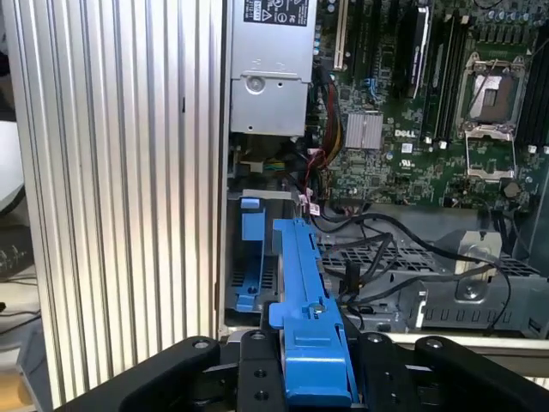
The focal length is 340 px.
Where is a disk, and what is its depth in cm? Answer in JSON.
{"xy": [304, 293], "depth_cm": 13.4}
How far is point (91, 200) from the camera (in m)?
0.50
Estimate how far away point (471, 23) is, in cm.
39.5
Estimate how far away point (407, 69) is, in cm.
36.6
